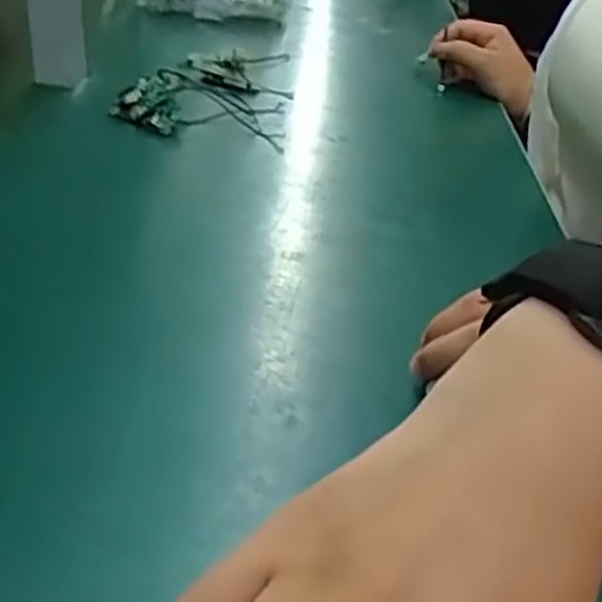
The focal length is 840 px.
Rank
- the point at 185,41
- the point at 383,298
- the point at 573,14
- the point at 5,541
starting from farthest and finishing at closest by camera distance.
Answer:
the point at 185,41 → the point at 573,14 → the point at 383,298 → the point at 5,541

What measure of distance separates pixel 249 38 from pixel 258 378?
712mm

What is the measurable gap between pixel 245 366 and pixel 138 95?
37.5cm

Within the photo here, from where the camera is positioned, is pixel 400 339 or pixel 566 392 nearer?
pixel 566 392

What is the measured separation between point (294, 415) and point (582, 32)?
394mm

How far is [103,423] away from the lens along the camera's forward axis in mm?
412

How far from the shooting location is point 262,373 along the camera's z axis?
42.1 cm

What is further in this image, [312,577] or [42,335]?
[42,335]

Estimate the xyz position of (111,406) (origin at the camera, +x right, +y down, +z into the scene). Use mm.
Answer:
(-96, 53, 426)

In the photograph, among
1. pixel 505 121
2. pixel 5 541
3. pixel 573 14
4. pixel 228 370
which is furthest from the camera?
pixel 505 121

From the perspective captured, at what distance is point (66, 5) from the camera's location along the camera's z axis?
0.740 m

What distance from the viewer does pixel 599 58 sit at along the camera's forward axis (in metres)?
0.580

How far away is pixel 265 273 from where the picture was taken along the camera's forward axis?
0.512 m

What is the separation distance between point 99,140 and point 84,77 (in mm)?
147

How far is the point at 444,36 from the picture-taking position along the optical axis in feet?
2.878

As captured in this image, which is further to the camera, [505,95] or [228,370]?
[505,95]

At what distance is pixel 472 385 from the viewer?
0.208 meters

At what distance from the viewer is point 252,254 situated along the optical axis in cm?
53.4

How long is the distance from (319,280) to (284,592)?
323mm

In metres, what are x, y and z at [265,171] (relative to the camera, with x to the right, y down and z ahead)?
(-0.028, -0.101, 0.663)

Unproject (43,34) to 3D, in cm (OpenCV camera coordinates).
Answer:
(-22.7, -23.5, 75.5)

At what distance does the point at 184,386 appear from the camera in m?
0.415

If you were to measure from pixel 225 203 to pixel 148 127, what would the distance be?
12.5 cm
